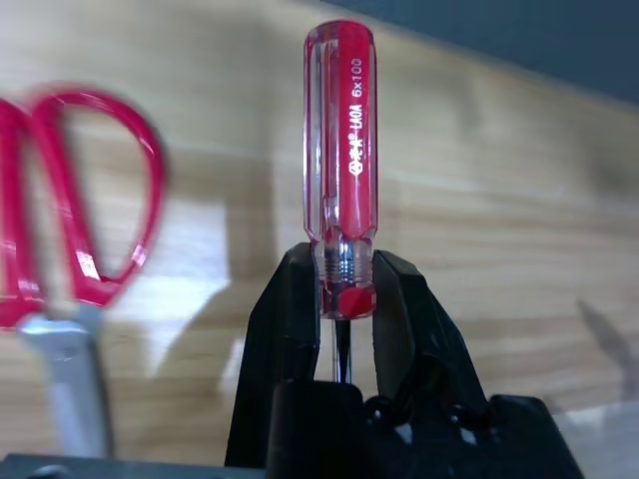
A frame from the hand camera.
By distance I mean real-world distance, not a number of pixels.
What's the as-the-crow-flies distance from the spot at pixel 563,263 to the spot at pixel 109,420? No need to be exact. Measured in 3D, the distance from the spot at pixel 563,263 to the spot at pixel 109,420 is 27 centimetres.
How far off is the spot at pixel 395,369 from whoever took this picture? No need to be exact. The spot at pixel 395,369 lies at roughly 9 centimetres from the camera.
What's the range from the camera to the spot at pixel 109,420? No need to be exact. The distance between the lens and the spot at pixel 109,420 is 15 centimetres.
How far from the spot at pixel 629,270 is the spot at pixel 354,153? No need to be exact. The spot at pixel 354,153 and the spot at pixel 629,270 are 29 centimetres apart.
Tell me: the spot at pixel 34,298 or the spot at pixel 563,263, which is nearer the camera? In the comparison between the spot at pixel 34,298 and the spot at pixel 563,263, the closer to the camera is the spot at pixel 34,298.
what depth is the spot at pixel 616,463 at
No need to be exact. The estimated depth of the spot at pixel 616,463 from the camera is 23 centimetres.
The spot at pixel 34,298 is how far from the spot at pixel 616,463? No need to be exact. The real-world distance between the spot at pixel 616,463 and the spot at pixel 34,298 is approximately 32 centimetres.
